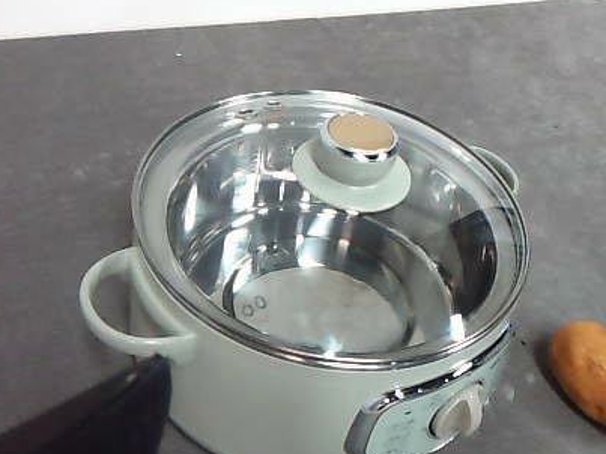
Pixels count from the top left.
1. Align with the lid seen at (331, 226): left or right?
Left, no doubt.
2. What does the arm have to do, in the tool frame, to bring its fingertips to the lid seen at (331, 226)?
You'd move 2.1 inches to the left, 4.2 inches down and 15.0 inches forward.
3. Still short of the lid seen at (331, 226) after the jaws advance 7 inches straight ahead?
yes
